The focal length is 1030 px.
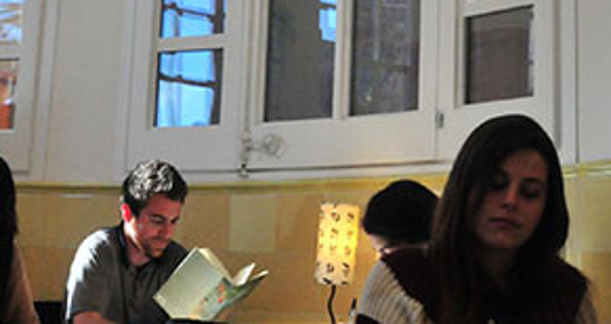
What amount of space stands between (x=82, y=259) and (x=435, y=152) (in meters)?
1.20

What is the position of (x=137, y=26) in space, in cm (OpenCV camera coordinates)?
(-67, -54, 415)

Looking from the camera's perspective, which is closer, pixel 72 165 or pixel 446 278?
pixel 446 278

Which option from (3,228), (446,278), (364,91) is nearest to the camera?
(446,278)

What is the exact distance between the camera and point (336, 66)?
3.76m

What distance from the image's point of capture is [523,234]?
5.77 feet

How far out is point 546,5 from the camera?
10.7ft

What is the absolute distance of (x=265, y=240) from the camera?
381 cm

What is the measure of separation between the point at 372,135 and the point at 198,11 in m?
0.95

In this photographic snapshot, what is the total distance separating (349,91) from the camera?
12.3 ft

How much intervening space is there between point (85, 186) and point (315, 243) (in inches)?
40.2

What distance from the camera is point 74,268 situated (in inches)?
124

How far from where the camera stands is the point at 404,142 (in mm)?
3552

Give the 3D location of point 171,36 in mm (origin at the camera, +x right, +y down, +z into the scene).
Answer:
(-533, -497, 4116)

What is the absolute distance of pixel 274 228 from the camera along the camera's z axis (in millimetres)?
3793

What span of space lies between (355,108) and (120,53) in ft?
3.47

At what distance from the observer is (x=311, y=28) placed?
386 cm

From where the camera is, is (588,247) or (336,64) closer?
(588,247)

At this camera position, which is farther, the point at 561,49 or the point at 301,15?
the point at 301,15

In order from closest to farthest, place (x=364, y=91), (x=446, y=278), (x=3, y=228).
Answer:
(x=446, y=278), (x=3, y=228), (x=364, y=91)

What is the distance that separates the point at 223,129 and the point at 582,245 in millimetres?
1495

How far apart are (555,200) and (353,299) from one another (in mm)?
1835

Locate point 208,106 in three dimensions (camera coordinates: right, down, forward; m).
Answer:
(-0.37, -0.22, 4.04)
